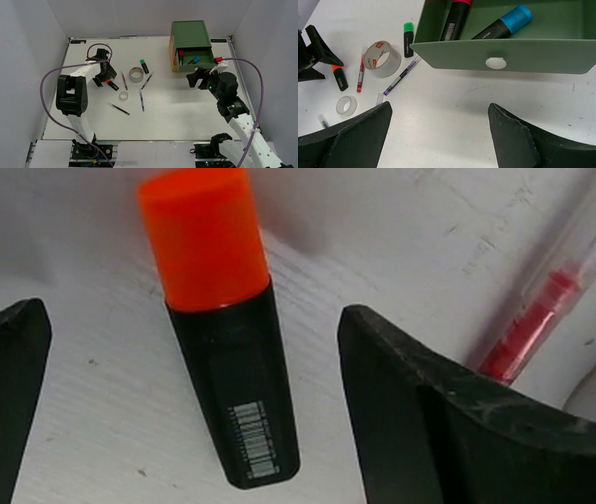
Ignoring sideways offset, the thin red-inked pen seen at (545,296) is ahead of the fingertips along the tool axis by 14 mm.
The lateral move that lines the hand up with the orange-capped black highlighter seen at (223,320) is 8 mm right.
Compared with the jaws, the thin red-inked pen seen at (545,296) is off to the right.
